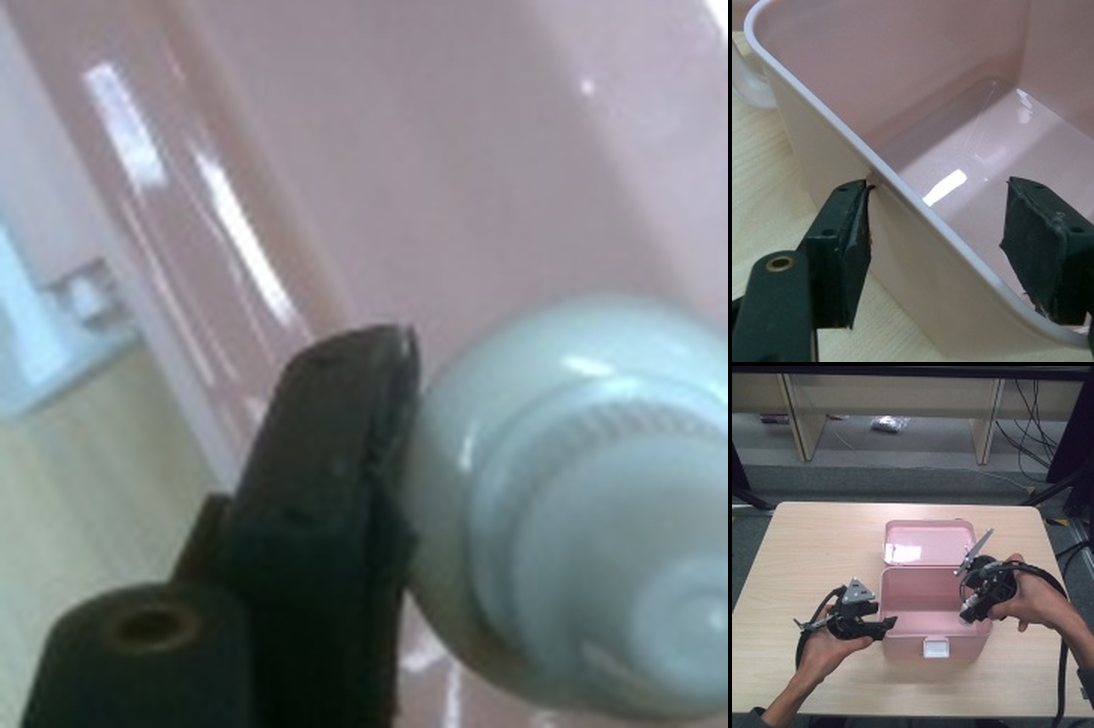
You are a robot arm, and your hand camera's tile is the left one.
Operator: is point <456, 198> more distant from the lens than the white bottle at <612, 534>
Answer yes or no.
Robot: Yes.
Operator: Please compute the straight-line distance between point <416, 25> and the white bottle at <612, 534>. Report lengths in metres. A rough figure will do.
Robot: 0.21
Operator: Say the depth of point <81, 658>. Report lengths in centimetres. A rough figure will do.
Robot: 7
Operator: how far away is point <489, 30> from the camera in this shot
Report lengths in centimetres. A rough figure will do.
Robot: 26
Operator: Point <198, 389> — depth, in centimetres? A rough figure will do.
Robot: 14
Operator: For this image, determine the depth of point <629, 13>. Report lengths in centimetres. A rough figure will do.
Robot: 26
